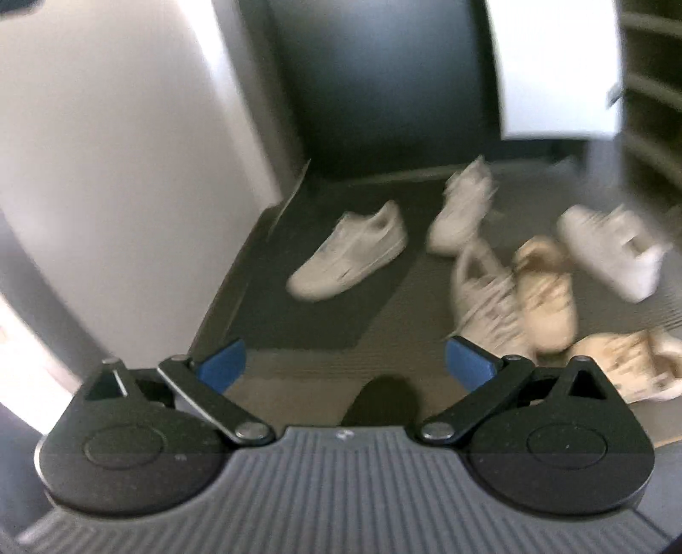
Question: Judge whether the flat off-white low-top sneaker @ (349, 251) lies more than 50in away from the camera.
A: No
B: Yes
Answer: A

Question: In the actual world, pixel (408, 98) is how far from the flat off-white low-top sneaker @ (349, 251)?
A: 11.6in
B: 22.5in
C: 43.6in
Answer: B

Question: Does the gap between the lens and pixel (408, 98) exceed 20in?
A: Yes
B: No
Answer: A

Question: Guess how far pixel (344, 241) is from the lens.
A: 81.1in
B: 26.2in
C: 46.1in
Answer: B

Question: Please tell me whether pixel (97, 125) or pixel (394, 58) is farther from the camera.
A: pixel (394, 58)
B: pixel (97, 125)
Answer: A

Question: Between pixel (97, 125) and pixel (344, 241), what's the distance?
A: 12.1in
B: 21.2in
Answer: B

